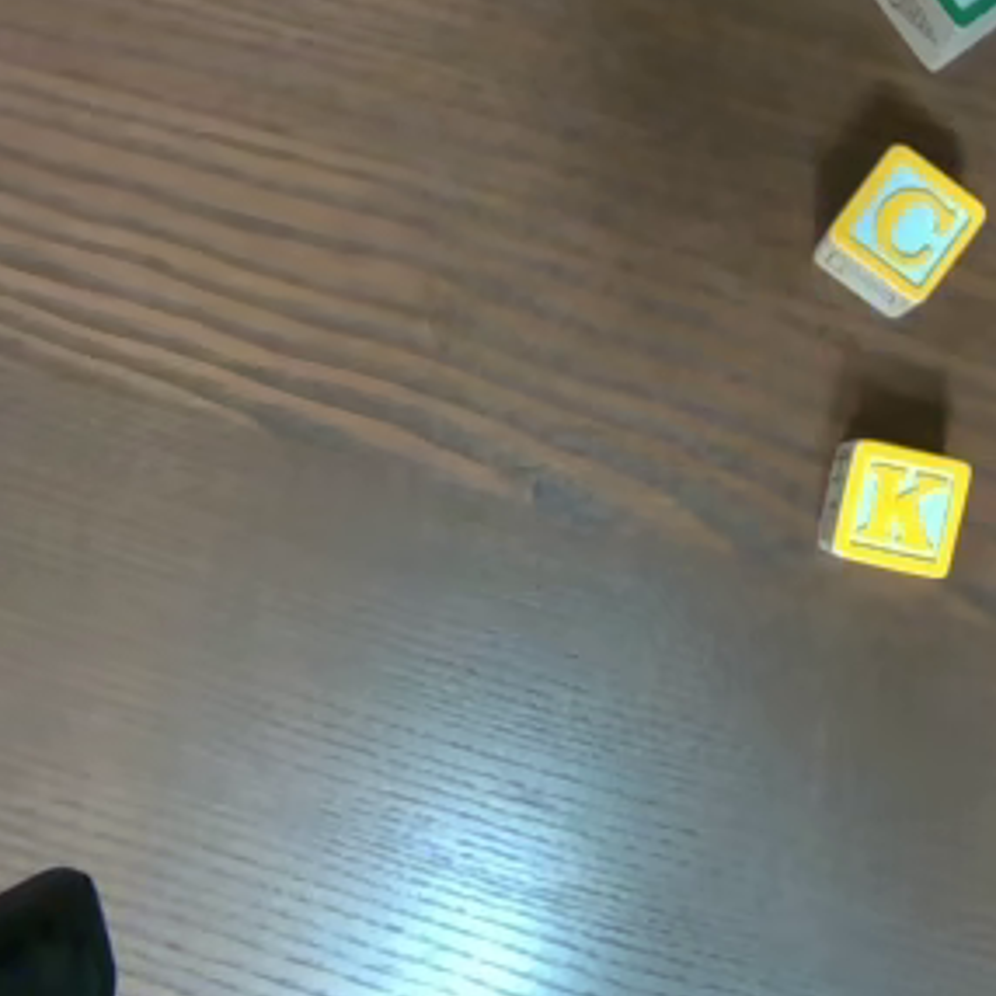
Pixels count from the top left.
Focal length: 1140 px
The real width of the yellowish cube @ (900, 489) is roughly 3.4 cm.
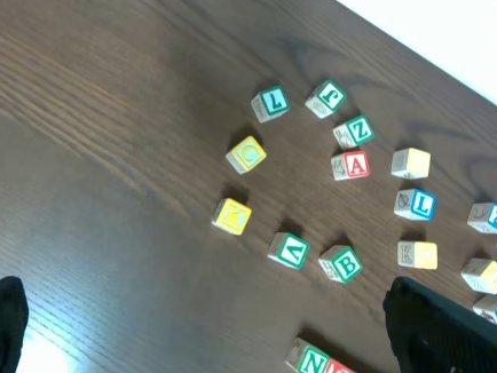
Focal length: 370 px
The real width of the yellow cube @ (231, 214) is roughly 3.6 cm.
